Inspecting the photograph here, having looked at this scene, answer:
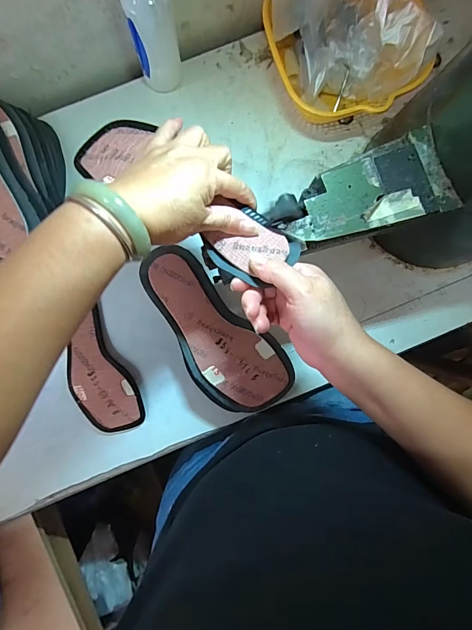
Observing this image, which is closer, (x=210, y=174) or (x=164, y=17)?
(x=210, y=174)

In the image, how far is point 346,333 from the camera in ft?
1.004

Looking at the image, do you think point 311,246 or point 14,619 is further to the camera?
point 14,619

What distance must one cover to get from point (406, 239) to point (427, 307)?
0.106 meters

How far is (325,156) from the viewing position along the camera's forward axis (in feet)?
1.781

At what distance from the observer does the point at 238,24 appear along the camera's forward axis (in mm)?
540

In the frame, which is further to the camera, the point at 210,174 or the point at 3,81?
the point at 3,81

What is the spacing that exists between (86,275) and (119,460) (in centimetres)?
38.1

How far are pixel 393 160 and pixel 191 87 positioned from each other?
0.340 meters

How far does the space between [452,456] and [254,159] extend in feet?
1.473

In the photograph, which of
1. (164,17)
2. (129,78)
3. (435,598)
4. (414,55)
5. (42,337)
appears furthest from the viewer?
(129,78)

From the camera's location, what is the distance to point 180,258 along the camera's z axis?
0.480 metres

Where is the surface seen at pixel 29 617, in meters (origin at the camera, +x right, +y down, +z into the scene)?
(-0.322, 0.471, 0.588)

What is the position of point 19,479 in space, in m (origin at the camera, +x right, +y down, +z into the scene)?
(-0.306, 0.233, 0.530)

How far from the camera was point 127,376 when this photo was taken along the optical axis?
52.0 cm

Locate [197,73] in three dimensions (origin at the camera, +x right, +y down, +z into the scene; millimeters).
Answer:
(-57, -359, 541)

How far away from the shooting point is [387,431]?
32.3cm

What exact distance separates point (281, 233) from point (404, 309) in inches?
11.61

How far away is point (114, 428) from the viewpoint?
1.731 feet

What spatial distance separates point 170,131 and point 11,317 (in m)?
0.219

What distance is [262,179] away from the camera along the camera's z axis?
54.1cm

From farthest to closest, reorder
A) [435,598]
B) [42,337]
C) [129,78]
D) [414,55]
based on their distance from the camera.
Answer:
1. [129,78]
2. [414,55]
3. [435,598]
4. [42,337]

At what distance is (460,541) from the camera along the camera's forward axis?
11.24 inches
